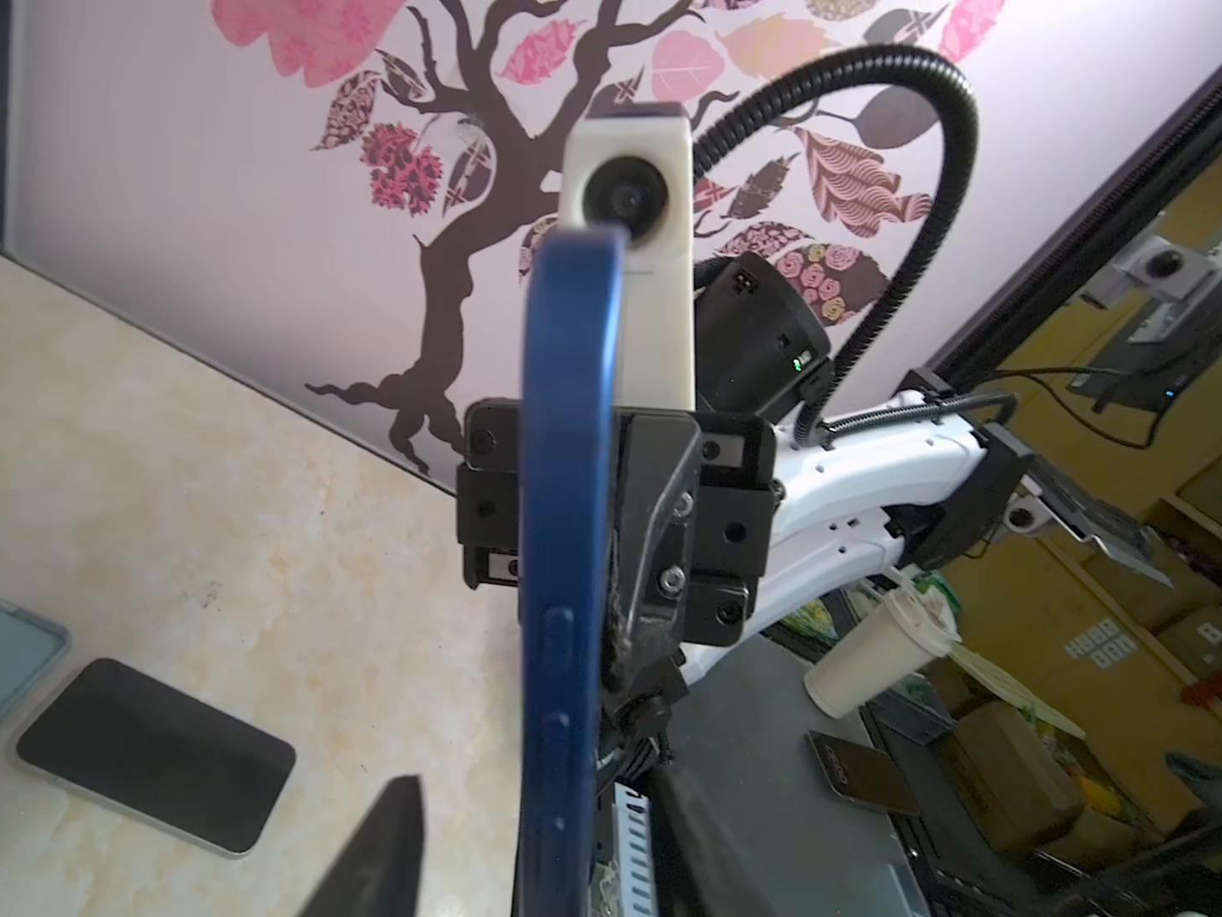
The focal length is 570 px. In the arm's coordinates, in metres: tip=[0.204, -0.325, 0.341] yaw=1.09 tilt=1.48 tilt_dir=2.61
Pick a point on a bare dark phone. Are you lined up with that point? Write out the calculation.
Bare dark phone: pixel (156, 756)
Spot straight below the gripper: below the image
Offset right in the image ~ -0.099 m
Offset up in the image ~ 0.162 m
Image right, in the arm's axes = (cos(yaw), sin(yaw)) = (cos(1.09), sin(1.09)) = (0.462, 0.887)
Image up, in the arm's axes = (-sin(yaw), cos(yaw)) = (-0.887, 0.462)
Move = offset right * image right + offset up * image up = -0.099 * (0.462, 0.887) + 0.162 * (-0.887, 0.462) = (-0.189, -0.013) m
Goal = tip + move = (0.204, -0.325) + (-0.189, -0.013) = (0.015, -0.338) m
Distance to move = sqrt((-0.189)**2 + (-0.013)**2) = 0.189 m
Lined up (within 0.02 m)? 0.189 >= 0.02, so no
